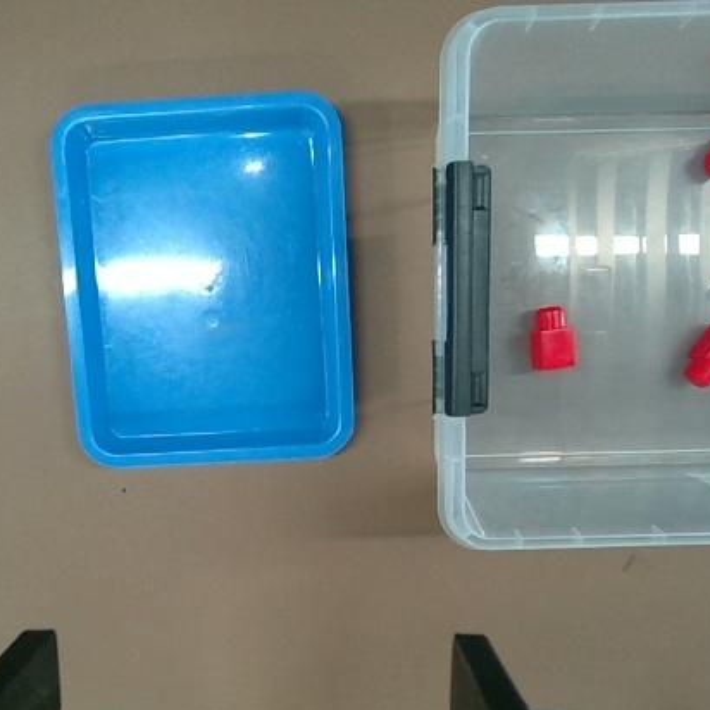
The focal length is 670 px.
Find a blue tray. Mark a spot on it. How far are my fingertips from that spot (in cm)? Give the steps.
Where the fingertips would meet: pixel (254, 673), depth ≈ 16.4 cm
Blue tray: pixel (200, 207), depth ≈ 63.2 cm
Ahead = object depth - fingertip depth = 63.2 - 16.4 = 46.8 cm
Right of the fingertips ≈ -8.1 cm
Down from the fingertips ≈ -26.4 cm
Distance = √(ahead² + right² + down²) = √(46.8² + (-8.1)² + (-26.4)²) = 54.3 cm
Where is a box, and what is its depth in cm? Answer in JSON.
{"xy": [585, 112], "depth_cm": 60.9}
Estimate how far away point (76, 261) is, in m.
0.618
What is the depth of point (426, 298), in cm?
64.3
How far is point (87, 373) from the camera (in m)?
0.634
